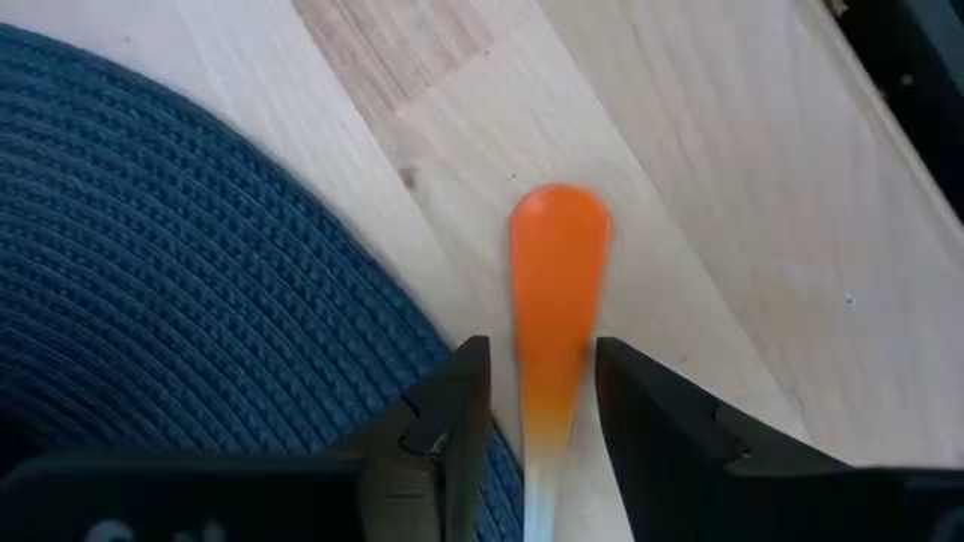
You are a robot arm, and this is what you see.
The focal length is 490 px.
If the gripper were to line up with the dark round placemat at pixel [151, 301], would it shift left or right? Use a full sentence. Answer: The lateral correction needed for the dark round placemat at pixel [151, 301] is to the left.
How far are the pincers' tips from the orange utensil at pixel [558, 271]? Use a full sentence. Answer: The Euclidean distance from the gripper fingertips to the orange utensil at pixel [558, 271] is 2.2 centimetres.
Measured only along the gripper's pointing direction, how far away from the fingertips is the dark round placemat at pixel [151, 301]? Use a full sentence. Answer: The along-axis distance from the fingertips to the dark round placemat at pixel [151, 301] works out to 2.3 centimetres.
